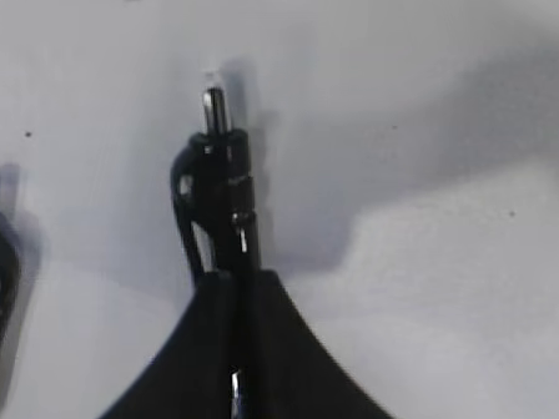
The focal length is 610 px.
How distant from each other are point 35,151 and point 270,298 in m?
0.056

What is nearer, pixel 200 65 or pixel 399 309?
pixel 200 65

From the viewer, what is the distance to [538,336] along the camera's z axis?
0.446 feet

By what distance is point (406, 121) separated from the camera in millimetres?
118

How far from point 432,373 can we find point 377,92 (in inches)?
2.52

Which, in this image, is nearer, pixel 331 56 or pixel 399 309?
pixel 331 56

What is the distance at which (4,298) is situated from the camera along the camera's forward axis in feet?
0.418

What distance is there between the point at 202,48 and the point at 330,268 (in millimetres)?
52

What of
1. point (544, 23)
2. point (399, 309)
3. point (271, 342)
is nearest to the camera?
point (271, 342)

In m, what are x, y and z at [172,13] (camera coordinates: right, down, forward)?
(-0.020, -0.036, 0.110)

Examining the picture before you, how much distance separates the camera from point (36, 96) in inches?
4.54

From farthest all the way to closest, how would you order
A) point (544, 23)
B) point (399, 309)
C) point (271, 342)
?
point (399, 309), point (544, 23), point (271, 342)

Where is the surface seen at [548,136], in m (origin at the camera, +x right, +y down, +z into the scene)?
(0.051, -0.014, 0.119)

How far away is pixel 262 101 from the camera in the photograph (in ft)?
0.381

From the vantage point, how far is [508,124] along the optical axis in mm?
118

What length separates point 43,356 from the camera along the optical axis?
138 mm

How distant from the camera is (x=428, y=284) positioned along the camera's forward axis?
0.131 metres

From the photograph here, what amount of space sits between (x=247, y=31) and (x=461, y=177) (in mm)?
50

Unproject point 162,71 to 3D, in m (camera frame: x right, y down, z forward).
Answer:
(-0.022, -0.026, 0.114)

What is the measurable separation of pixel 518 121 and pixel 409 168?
0.071ft

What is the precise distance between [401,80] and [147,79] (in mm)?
48

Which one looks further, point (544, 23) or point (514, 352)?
point (514, 352)

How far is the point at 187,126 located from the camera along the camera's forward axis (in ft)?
0.387
